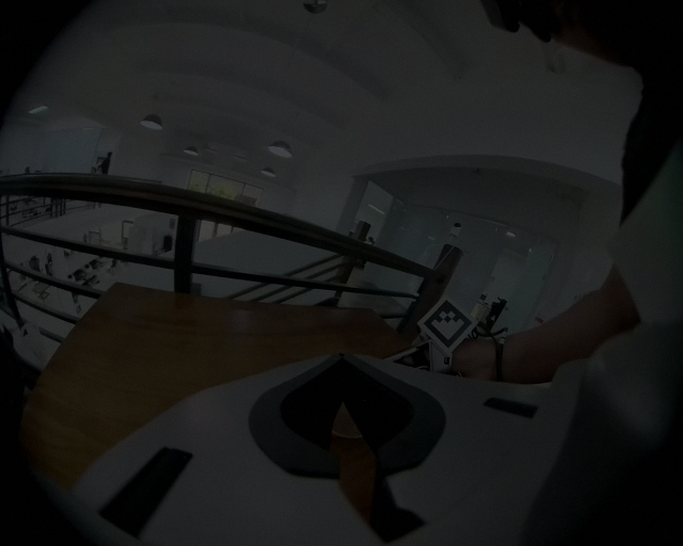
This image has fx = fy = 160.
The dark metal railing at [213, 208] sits 1.2 feet from the camera.
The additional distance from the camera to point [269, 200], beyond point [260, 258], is 12.0 feet.
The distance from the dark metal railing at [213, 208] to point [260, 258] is 5.2 feet.
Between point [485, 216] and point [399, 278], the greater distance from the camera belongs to point [399, 278].
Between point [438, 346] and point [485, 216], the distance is 11.5 feet.
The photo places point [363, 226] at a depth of 7.5 feet.
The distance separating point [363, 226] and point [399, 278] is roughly 6.7 feet.
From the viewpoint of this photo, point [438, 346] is 0.7 feet away.
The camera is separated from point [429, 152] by 4.6 feet.
